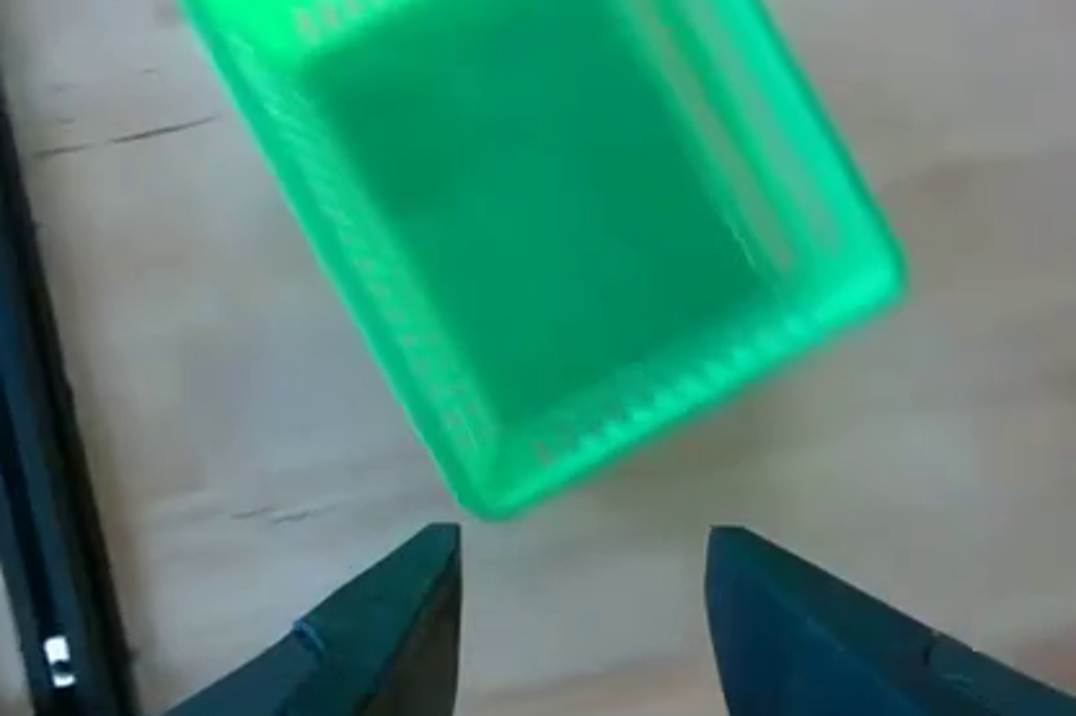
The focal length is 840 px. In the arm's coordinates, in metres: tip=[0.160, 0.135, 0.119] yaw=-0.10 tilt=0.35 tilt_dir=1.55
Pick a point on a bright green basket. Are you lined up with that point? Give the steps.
Bright green basket: pixel (531, 208)
Where the gripper would land: (574, 490)
Error right in the picture ≈ -0.012 m
Error up in the picture ≈ 0.080 m
Picture right, in the arm's axes = (cos(yaw), sin(yaw)) = (cos(-0.10), sin(-0.10)) = (0.995, -0.100)
Picture up, in the arm's axes = (-sin(yaw), cos(yaw)) = (0.100, 0.995)
Move = error right × picture right + error up × picture up = -0.012 × (0.995, -0.100) + 0.080 × (0.100, 0.995) = (-0.004, 0.081) m
New position = tip + move = (0.160, 0.135) + (-0.004, 0.081) = (0.156, 0.216) m
Length of the move = √((-0.004)² + 0.081²) = 0.081 m
Lined up (within 0.02 m)? 0.081 ≥ 0.02, so no
